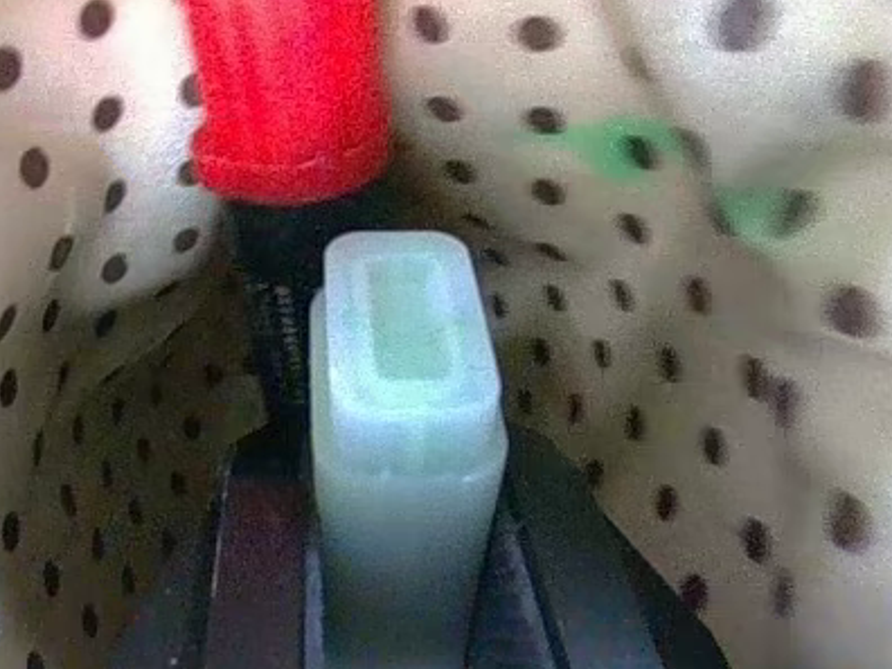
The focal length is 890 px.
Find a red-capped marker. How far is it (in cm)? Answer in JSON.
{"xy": [273, 19], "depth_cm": 7.4}
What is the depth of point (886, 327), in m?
0.061
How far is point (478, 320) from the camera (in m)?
0.072
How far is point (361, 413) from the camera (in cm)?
6.6
